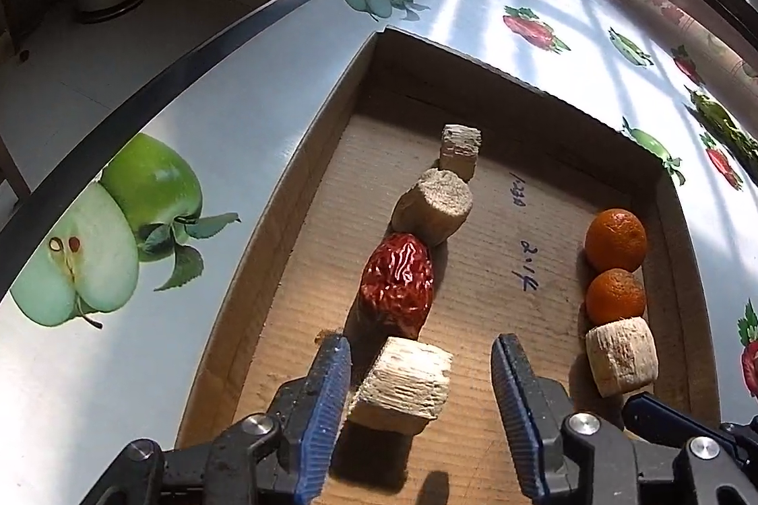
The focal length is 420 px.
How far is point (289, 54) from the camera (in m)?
0.199
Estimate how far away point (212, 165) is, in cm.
16.1
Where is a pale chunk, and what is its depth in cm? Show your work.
Location: (403, 386)
Endpoints: (363, 377), (448, 399)
Size in pixels = sqrt((448 - 363)^2 + (399 - 377)^2) = 88 px
Physical size: about 2.6 cm
Distance = focal length * physical size / size in pixels = 420 * 2.6 / 88 = 12.4 cm
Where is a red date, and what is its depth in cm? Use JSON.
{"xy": [398, 283], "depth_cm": 14.0}
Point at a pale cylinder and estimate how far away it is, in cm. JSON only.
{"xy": [620, 355], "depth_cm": 15.2}
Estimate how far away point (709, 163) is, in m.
0.362
